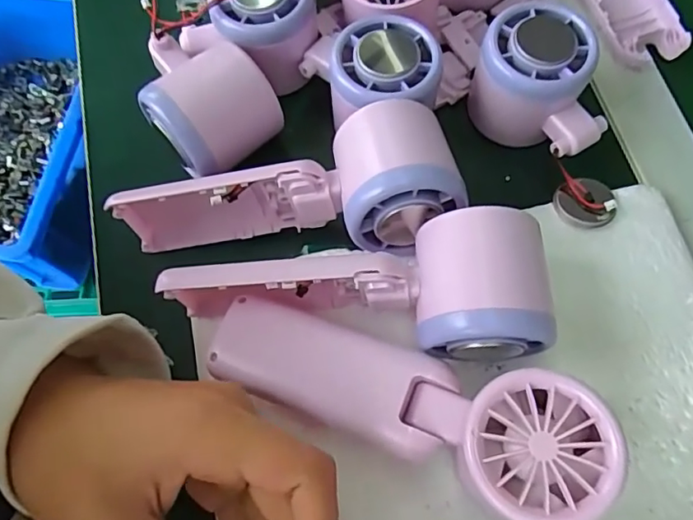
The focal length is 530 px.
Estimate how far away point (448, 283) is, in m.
0.205
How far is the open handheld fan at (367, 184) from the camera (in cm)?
26.5
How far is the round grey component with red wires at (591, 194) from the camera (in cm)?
27.1
